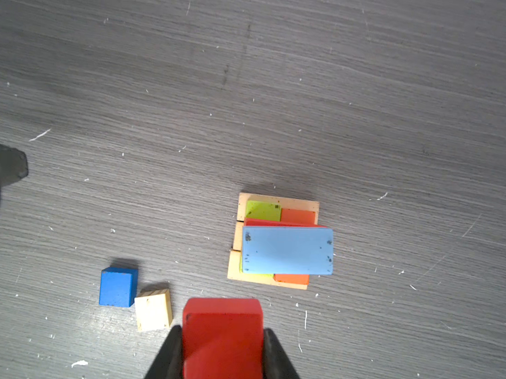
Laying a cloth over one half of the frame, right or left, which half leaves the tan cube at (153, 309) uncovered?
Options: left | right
right
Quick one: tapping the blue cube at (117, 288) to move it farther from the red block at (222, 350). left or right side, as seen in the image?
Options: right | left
right
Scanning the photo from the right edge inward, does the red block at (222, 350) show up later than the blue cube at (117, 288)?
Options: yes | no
no
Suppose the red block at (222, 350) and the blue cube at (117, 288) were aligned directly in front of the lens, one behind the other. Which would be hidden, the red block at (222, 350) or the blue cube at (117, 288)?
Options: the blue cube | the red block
the blue cube
